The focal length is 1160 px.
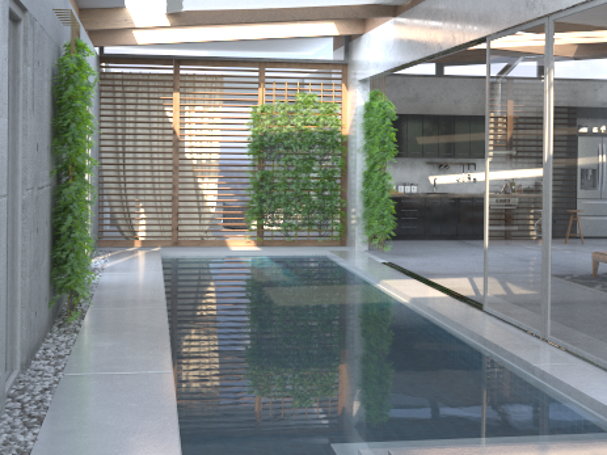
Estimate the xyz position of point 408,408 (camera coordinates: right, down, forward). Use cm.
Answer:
(67, 114, 741)

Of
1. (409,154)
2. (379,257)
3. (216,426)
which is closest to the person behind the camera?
(216,426)

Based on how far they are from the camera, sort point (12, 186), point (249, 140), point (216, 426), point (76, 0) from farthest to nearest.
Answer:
point (249, 140), point (76, 0), point (12, 186), point (216, 426)

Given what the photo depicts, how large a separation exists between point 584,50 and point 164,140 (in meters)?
11.4

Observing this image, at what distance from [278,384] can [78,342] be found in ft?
6.86

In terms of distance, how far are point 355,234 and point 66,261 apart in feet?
30.3

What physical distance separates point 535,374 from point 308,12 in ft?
27.1

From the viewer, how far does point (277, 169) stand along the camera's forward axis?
19300mm

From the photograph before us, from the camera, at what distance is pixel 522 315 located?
407 inches

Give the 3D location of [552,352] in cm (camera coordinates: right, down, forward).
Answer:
(197, 99, 915)

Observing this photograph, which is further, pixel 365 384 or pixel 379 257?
pixel 379 257

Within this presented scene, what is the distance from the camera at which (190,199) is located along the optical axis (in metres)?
19.4

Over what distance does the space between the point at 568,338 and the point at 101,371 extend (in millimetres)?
3620

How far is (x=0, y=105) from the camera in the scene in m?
6.63

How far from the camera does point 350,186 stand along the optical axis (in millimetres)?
19284

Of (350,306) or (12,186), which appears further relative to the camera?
(350,306)

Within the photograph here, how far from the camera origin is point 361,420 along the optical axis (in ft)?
23.2

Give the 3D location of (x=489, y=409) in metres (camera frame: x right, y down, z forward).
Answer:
(1.18, 1.15, 7.36)

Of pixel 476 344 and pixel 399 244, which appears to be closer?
pixel 476 344

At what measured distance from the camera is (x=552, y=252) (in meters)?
9.53

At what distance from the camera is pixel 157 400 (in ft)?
23.9

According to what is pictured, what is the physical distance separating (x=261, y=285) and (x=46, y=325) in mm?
4773

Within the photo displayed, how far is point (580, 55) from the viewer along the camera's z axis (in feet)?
29.1
